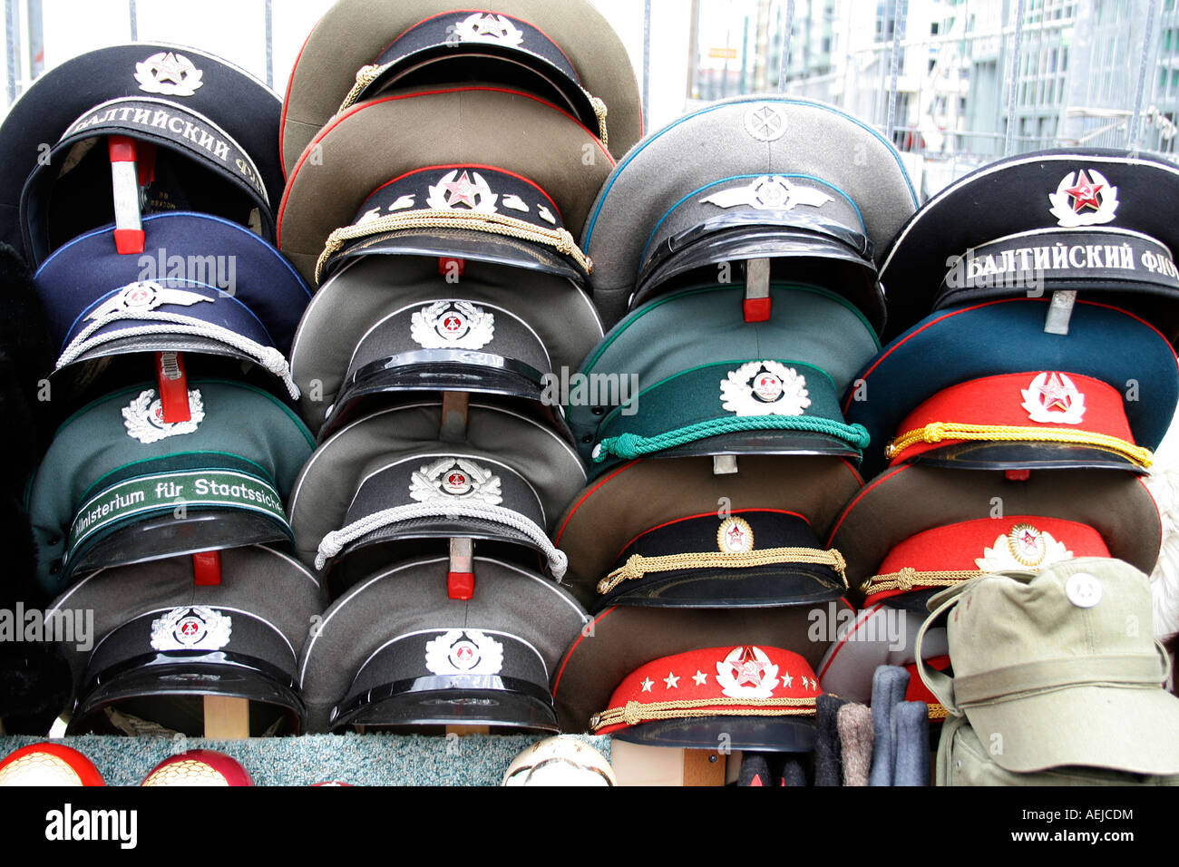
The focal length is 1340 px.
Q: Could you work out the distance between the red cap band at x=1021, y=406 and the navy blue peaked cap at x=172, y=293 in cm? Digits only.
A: 70.9
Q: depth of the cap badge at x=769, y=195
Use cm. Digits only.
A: 112.3
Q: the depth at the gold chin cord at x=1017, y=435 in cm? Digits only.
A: 108.7
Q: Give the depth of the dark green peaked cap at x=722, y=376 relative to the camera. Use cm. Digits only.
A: 113.1
